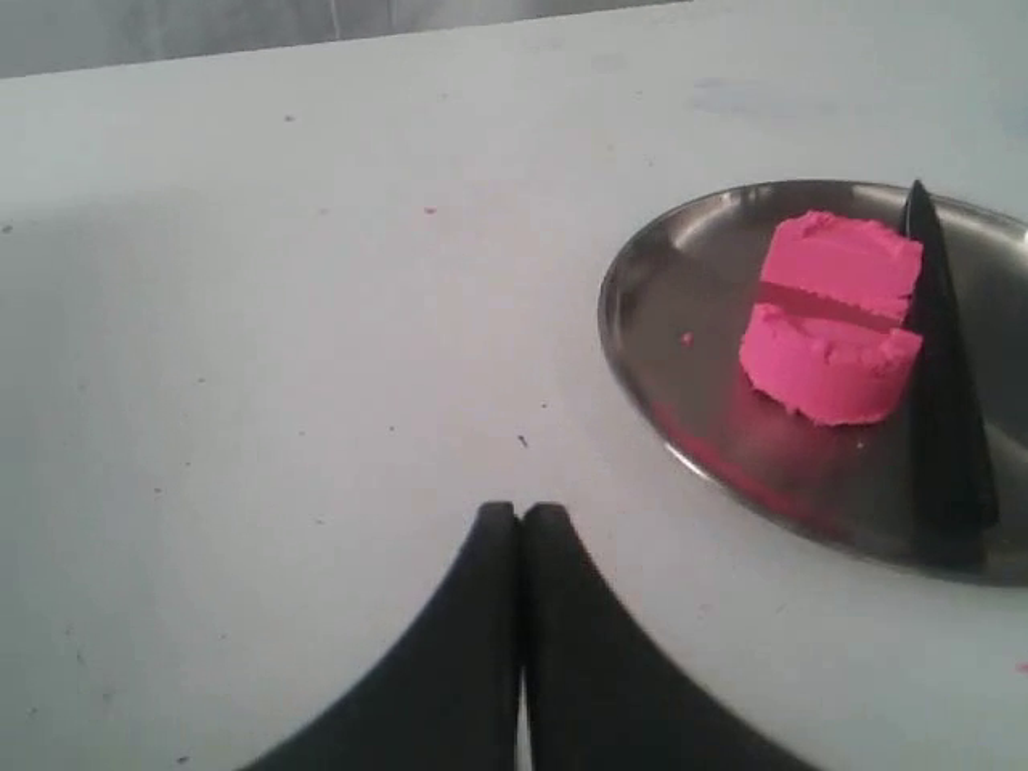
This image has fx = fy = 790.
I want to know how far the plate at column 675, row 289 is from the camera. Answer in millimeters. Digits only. 392
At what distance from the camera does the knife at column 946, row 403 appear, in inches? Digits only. 13.2
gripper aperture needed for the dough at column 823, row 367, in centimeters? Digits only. 4.3
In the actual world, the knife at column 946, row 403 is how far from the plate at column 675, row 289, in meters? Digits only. 0.127
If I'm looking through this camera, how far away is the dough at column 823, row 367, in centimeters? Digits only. 31.4
